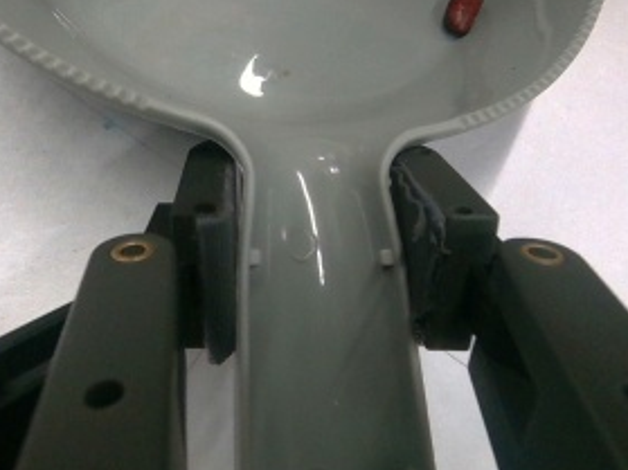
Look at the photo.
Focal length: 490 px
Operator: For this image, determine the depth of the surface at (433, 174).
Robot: Maybe 0.092 meters.
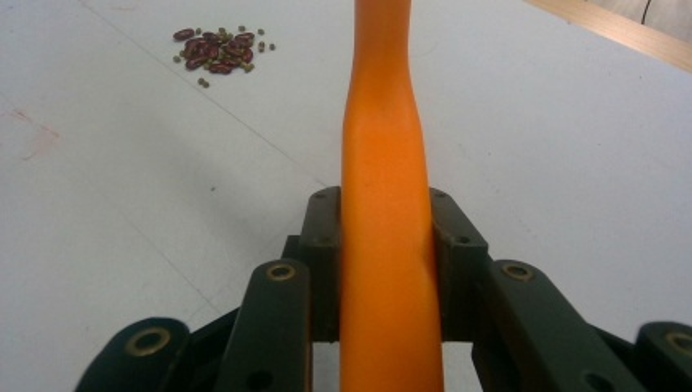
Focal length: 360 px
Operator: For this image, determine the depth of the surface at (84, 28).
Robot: Maybe 0.277 meters.
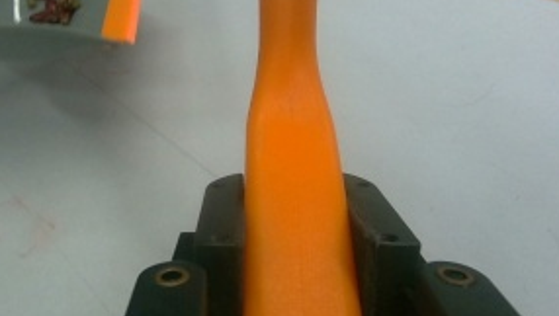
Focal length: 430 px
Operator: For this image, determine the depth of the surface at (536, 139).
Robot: Maybe 0.259 meters.
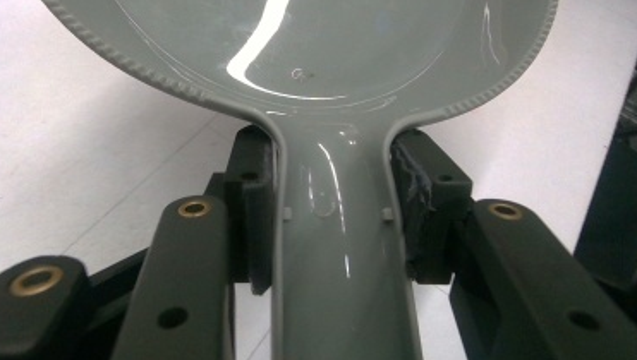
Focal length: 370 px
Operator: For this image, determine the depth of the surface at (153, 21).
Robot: Maybe 0.116 meters.
